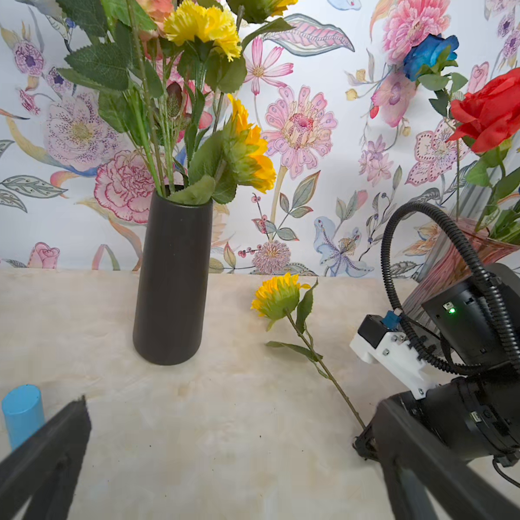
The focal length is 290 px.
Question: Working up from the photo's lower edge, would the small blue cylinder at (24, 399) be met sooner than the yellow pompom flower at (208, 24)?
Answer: yes

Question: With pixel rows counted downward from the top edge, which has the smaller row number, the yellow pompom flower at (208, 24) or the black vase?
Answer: the yellow pompom flower

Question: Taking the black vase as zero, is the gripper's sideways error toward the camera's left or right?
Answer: right

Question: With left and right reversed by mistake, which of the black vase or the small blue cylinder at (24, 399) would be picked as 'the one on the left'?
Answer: the black vase

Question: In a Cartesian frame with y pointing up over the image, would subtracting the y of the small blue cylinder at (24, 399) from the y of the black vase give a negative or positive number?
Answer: positive

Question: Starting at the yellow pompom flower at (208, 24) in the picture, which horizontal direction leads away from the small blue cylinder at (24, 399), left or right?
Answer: right

